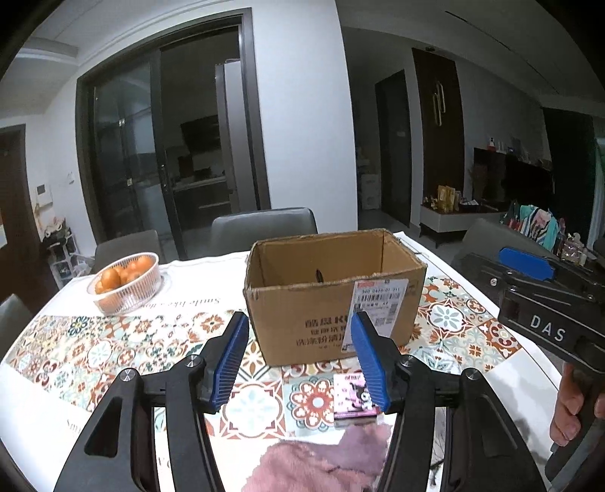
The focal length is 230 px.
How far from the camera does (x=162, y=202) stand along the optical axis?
1486 mm

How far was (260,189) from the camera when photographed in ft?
4.727

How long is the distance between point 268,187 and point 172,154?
2.688 m

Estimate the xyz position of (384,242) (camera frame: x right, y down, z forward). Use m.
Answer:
(0.149, -0.026, 0.390)

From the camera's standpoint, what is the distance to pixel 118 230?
4.938 ft

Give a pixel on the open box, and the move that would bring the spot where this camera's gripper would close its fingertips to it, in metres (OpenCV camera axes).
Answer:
[333, 299], offset (0.040, 0.015, 0.138)

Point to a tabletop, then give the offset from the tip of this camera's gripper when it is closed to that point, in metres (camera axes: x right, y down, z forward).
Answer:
[114, 352], offset (-0.386, 0.163, 0.208)

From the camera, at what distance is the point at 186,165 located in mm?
3187

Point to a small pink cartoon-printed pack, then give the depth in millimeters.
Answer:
(354,399), 235 millimeters

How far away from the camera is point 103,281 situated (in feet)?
1.547

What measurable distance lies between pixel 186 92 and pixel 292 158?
2784 millimetres

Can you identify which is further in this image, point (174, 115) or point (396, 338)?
point (174, 115)

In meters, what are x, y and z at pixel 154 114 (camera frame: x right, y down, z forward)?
(-1.016, -0.997, 1.164)

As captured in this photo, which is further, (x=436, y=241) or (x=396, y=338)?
(x=436, y=241)

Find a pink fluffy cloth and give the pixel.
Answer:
[321, 460]

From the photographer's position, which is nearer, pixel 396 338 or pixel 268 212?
pixel 396 338

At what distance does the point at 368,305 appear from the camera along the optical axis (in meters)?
0.278

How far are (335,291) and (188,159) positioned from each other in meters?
3.738

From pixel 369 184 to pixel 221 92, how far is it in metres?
2.668

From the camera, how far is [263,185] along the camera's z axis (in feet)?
4.690

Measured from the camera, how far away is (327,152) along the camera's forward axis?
1.361 meters
